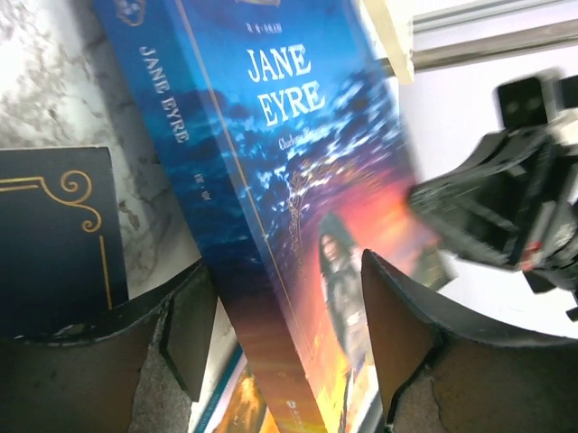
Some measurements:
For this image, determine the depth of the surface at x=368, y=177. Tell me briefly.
Looks like 19.4 cm.
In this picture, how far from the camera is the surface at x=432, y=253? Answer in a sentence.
It's 23.4 cm away.
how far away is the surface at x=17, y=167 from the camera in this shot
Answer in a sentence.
That's 7.9 cm.
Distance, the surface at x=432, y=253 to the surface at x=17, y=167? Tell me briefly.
Estimated: 22.1 cm.
